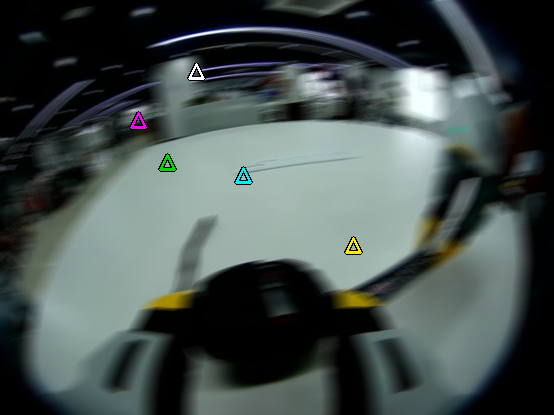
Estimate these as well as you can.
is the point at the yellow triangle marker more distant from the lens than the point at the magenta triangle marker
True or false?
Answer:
False
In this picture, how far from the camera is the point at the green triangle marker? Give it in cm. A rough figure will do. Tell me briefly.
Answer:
Its depth is about 50 cm.
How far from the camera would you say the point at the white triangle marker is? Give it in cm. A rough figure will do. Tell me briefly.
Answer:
Approximately 426 cm.
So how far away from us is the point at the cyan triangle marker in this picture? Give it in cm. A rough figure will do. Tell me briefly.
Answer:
37 cm or so.
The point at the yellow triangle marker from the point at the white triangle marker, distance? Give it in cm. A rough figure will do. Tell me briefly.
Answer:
approx 644 cm
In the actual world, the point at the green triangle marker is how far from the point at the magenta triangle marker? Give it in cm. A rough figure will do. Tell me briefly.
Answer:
Around 549 cm, point to point.
